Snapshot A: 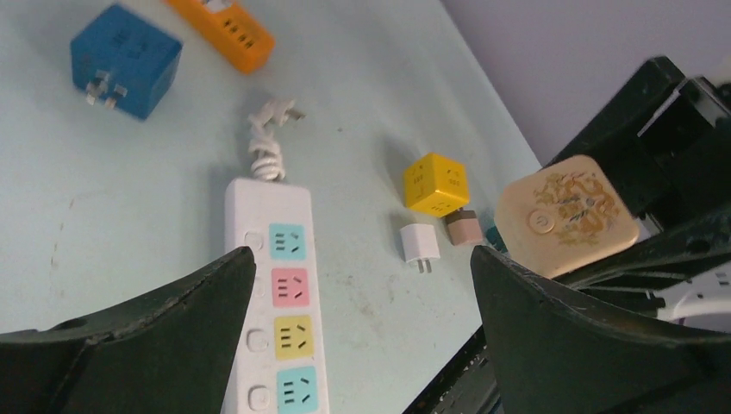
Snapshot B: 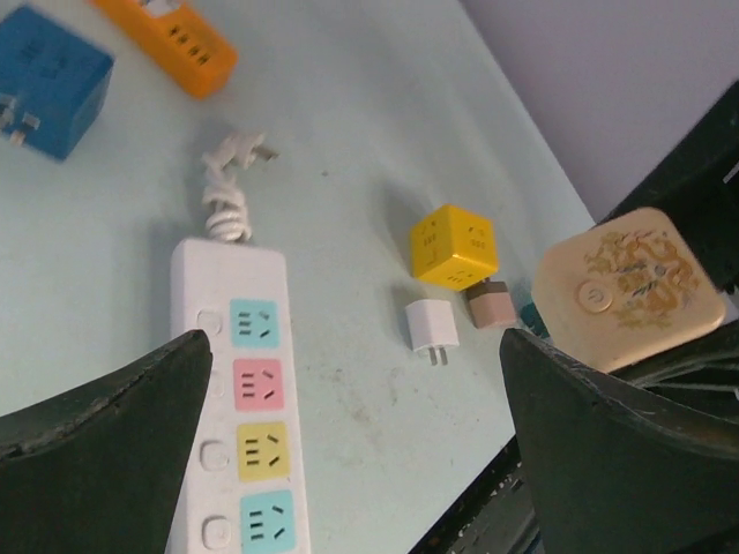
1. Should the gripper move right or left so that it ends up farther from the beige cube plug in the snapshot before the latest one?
left
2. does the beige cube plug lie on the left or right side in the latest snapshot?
right
